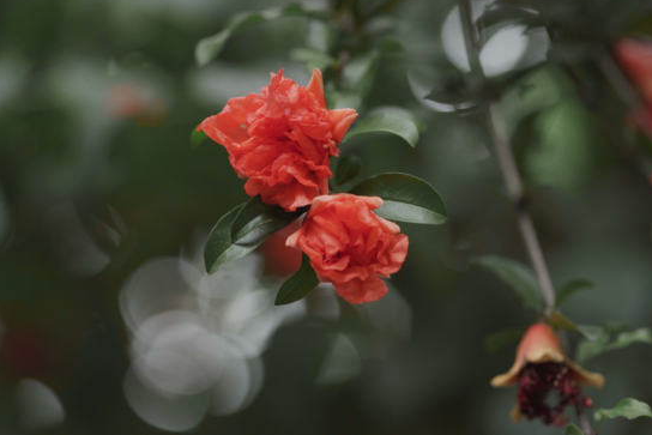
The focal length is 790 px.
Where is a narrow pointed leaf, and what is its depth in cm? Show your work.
Position in the image: (249, 22)
Edges: (194, 49), (317, 7)
Size in the image = √((317 − 194)² + (49 − 7)²) = 130 px
True size ≈ 5.0 cm
Distance = focal length × true size / size in the image = 790 × 5.0 / 130 = 30.4 cm
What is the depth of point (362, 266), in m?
0.229
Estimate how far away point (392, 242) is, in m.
0.229
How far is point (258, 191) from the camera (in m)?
0.233
